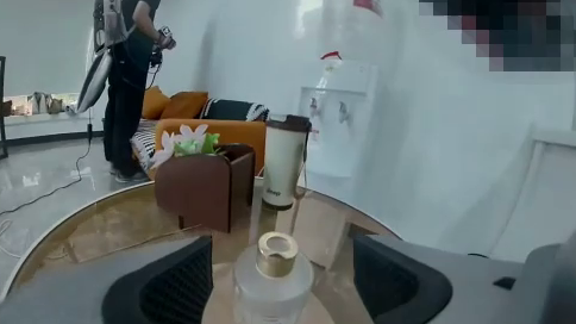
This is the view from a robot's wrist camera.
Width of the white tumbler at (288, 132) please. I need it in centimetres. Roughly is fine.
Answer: 7 centimetres
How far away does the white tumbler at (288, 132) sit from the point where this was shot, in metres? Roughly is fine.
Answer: 0.31 metres
